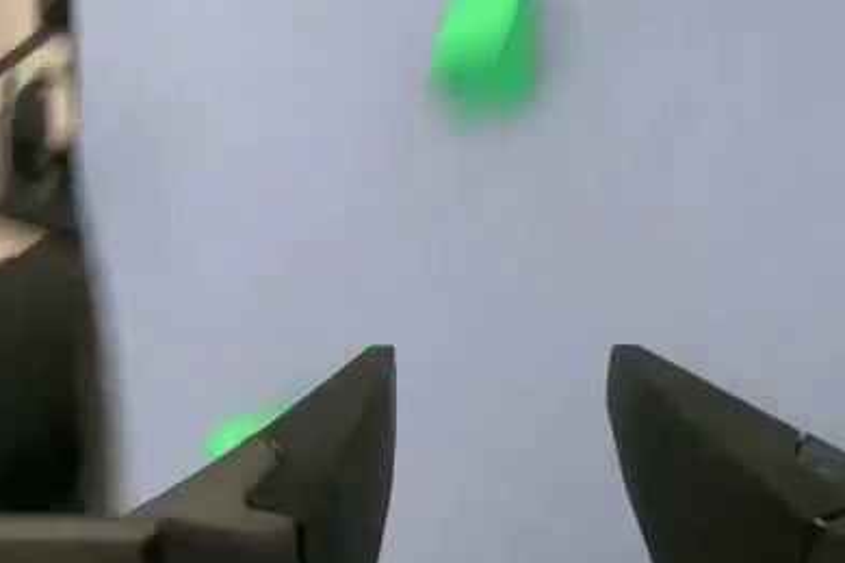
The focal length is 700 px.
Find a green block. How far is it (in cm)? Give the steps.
Position in the image: (490, 29)
Opposite edges: (436, 32), (538, 32)
Size in pixels = 538 - 436 = 102 px
Real size ≈ 3.7 cm
Depth = focal length * real size / size in pixels = 700 * 3.7 / 102 = 25.4 cm
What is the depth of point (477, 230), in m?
0.246
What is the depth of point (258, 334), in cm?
28.1
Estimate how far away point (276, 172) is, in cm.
30.2
